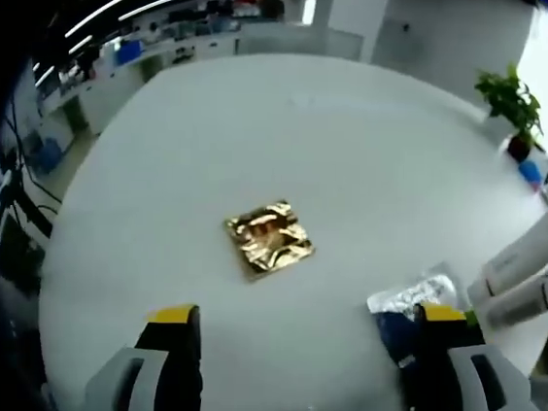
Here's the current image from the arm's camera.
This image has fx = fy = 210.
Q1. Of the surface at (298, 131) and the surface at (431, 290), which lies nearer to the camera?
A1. The surface at (431, 290)

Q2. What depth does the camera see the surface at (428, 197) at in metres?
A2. 0.211 m

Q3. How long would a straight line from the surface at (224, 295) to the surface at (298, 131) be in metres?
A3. 0.234 m

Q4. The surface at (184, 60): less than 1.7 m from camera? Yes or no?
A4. No

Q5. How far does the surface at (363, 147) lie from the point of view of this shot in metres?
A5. 0.267 m

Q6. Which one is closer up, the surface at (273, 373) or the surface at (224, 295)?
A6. The surface at (273, 373)

